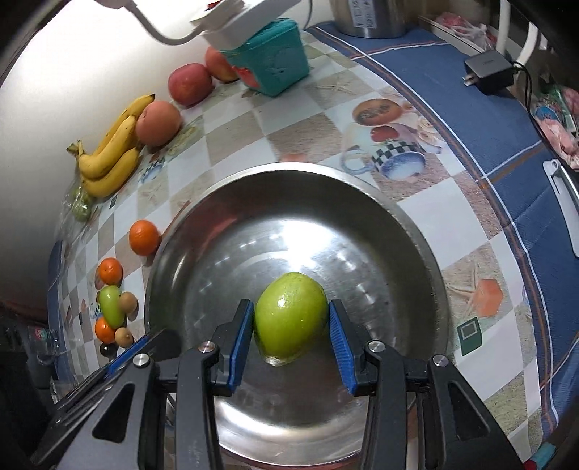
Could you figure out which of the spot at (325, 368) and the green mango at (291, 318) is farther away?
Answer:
The spot at (325, 368) is farther.
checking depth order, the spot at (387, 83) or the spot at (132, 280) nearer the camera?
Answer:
The spot at (387, 83) is nearer.
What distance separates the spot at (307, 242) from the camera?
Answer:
It's roughly 17.1cm from the lens.
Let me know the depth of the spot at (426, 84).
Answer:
It's about 16.8cm away.
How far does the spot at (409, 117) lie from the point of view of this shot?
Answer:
16.4cm.
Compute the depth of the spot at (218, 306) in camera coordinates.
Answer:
Approximately 18.3cm.
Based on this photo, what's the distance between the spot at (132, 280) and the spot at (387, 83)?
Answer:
My estimate is 39.1cm.
